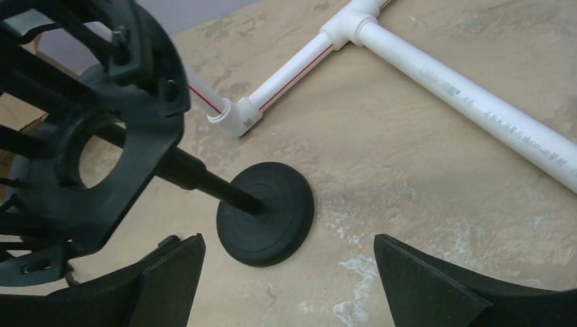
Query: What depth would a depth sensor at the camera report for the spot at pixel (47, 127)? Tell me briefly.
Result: About 4.9 inches.
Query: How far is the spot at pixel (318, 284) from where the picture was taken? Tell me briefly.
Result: 10.2 inches, roughly.
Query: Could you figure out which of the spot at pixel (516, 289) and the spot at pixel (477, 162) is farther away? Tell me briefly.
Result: Probably the spot at pixel (477, 162).
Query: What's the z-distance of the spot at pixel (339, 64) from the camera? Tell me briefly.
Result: That's 13.9 inches.
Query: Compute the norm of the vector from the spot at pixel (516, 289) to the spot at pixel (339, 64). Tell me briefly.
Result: The distance is about 12.7 inches.
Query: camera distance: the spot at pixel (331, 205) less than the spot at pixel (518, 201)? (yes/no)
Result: No.
